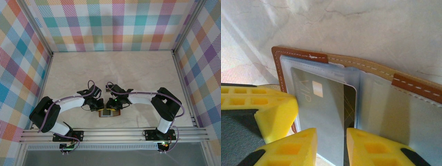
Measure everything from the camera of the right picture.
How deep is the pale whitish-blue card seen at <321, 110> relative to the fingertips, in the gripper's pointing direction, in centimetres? Around 1.2 centimetres to go.
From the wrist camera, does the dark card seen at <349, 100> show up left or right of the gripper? Right, no doubt.
